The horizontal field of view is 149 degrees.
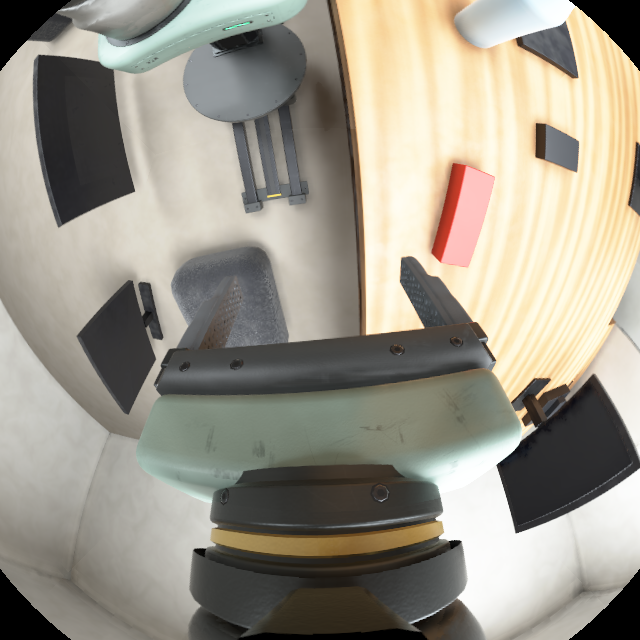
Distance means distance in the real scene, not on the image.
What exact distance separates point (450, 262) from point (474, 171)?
141mm

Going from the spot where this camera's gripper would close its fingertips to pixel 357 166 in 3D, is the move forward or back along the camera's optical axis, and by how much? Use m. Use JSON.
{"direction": "forward", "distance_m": 0.129}

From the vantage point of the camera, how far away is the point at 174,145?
75.4 cm

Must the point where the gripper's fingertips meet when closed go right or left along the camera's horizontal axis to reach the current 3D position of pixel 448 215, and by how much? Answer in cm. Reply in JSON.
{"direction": "right", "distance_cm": 18.4}

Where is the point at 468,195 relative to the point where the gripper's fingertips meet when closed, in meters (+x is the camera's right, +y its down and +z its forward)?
(0.202, -0.140, 0.097)

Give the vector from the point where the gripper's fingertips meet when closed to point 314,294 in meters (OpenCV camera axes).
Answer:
(-0.028, -0.104, 1.110)

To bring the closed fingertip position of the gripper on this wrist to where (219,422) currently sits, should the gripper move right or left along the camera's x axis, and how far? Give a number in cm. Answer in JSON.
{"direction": "left", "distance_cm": 2.6}

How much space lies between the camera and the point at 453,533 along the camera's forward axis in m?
1.586

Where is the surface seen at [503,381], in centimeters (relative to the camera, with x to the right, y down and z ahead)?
(57.4, 19.2, 59.7)

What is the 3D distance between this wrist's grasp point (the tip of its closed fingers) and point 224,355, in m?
0.098

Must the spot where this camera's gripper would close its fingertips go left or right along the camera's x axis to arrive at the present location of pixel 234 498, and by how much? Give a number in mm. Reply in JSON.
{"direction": "left", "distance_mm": 17}

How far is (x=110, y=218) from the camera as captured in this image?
914 millimetres

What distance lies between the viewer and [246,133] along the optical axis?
0.768 m

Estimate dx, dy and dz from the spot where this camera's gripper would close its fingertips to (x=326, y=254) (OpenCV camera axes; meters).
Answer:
(0.032, -0.282, 0.971)

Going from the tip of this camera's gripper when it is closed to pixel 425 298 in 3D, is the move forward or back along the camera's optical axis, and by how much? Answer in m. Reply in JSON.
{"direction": "back", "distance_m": 0.043}

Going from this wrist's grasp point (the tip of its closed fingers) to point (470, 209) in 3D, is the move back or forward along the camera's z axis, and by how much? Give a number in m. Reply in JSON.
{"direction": "forward", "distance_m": 0.109}

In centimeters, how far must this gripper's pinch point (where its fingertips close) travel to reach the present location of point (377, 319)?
29.6

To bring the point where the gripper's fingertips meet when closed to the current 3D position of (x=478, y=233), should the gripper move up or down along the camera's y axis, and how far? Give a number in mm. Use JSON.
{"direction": "up", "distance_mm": 99}

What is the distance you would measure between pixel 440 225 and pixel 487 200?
0.278 ft

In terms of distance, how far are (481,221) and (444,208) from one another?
2.32 inches
